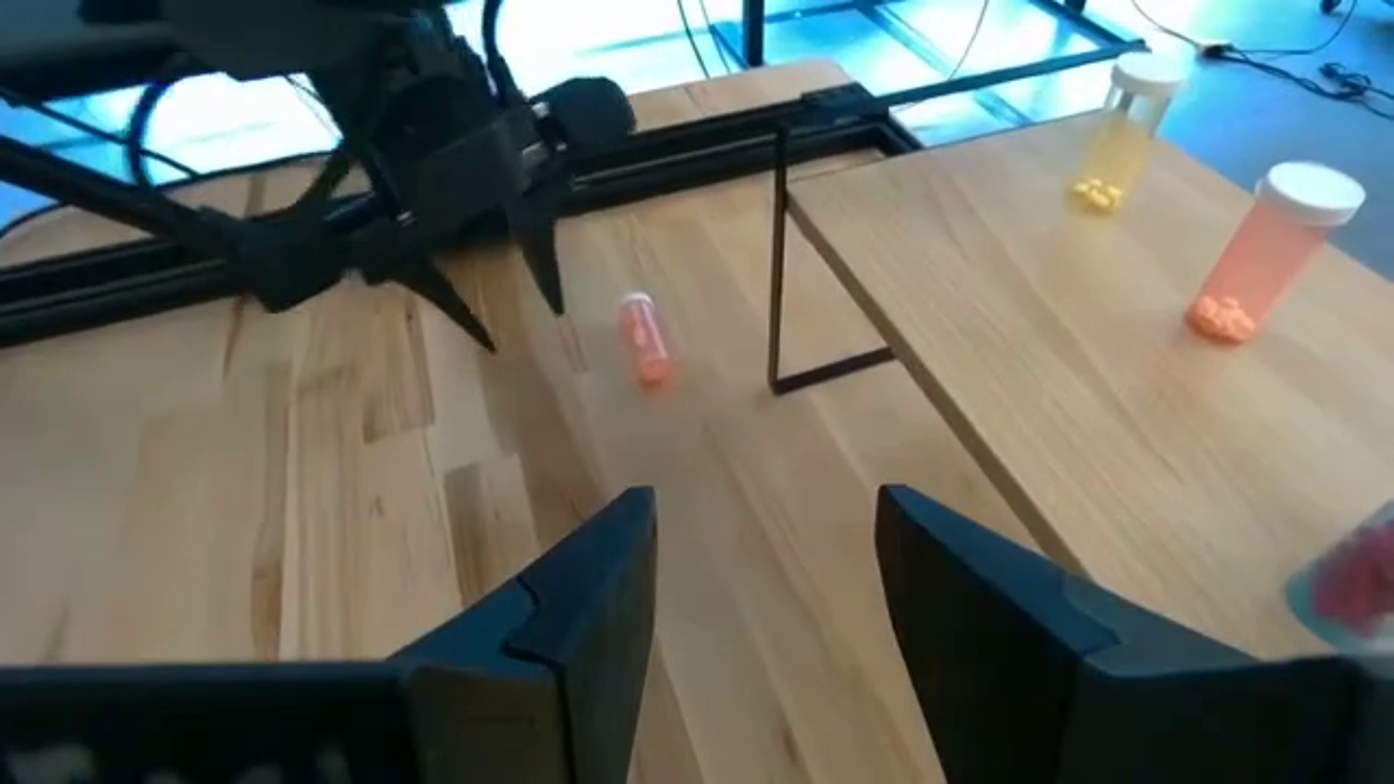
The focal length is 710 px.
### I need the width of the yellow bottle seen at <1148, 77>.
23 mm

### I'm wondering how far the pink bottle seen at <1310, 199> is from the yellow bottle seen at <1148, 77>.
85 mm

### Does the pink bottle seen at <1310, 199> fit in 10 mm of space side to side?
no

